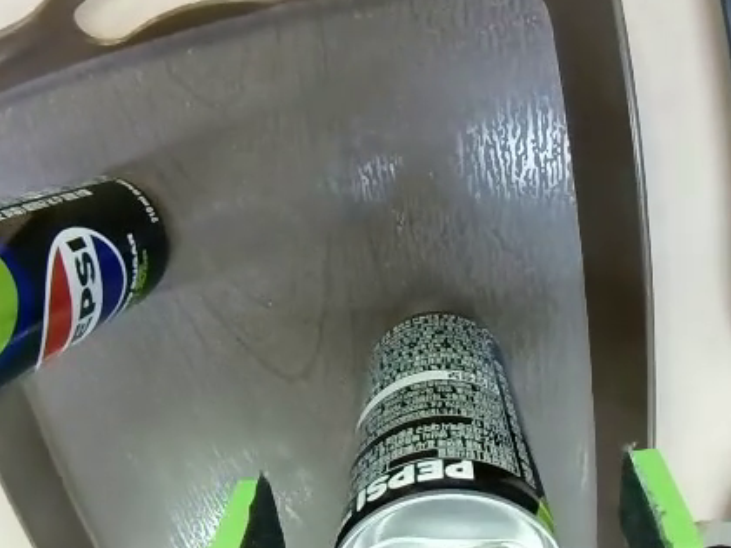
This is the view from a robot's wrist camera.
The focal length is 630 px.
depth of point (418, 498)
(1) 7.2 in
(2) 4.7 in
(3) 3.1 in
2
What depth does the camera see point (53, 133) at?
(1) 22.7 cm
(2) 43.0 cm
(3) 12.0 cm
1
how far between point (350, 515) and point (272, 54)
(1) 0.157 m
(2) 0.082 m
1
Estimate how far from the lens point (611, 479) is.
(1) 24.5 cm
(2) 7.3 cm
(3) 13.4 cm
1
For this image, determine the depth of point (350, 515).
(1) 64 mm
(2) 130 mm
2
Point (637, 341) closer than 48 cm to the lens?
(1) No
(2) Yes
2
